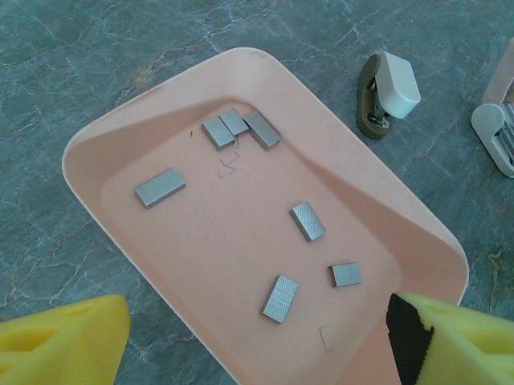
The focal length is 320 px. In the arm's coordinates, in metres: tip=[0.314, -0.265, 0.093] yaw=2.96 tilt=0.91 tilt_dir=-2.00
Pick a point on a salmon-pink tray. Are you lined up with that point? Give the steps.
Salmon-pink tray: at (120, 133)
Where the gripper would land, going straight down: (213, 320)
Error right in the image ≈ -0.055 m
Error up in the image ≈ 0.084 m
Image right, in the arm's axes = (cos(yaw), sin(yaw)) = (cos(2.96), sin(2.96)) = (-0.984, 0.181)
Image up, in the arm's axes = (-sin(yaw), cos(yaw)) = (-0.181, -0.984)
Move = error right × image right + error up × image up = -0.055 × (-0.984, 0.181) + 0.084 × (-0.181, -0.984) = (0.039, -0.093) m
Goal = tip + move = (0.314, -0.265) + (0.039, -0.093) = (0.353, -0.358) m
Length of the move = √(0.039² + (-0.093)²) = 0.101 m
Lined up (within 0.02 m)? 0.101 ≥ 0.02, so no
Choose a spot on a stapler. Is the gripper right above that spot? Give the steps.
Stapler: at (493, 133)
Where the gripper would land, going straight down: (213, 320)
Error right in the image ≈ 0.226 m
Error up in the image ≈ 0.146 m
Image right, in the arm's axes = (cos(yaw), sin(yaw)) = (cos(2.96), sin(2.96)) = (-0.984, 0.181)
Image up, in the arm's axes = (-sin(yaw), cos(yaw)) = (-0.181, -0.984)
Move = error right × image right + error up × image up = 0.226 × (-0.984, 0.181) + 0.146 × (-0.181, -0.984) = (-0.249, -0.103) m
Goal = tip + move = (0.314, -0.265) + (-0.249, -0.103) = (0.065, -0.368) m
Length of the move = √((-0.249)² + (-0.103)²) = 0.269 m
Lined up (within 0.02 m)? 0.269 ≥ 0.02, so no
